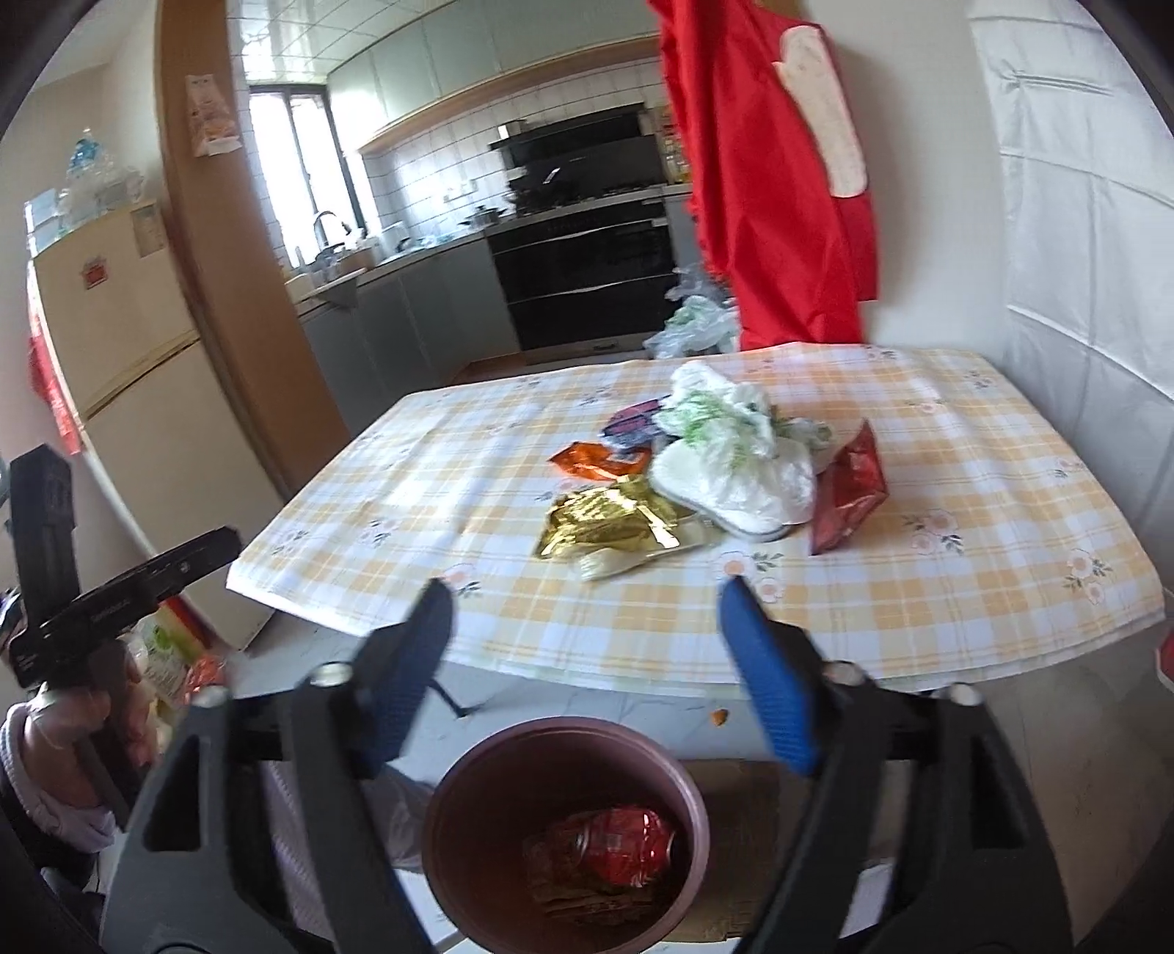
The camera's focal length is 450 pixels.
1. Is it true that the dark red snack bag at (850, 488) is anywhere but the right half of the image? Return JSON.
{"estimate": "no"}
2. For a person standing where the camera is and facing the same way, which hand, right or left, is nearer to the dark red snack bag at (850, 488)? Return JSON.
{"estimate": "right"}
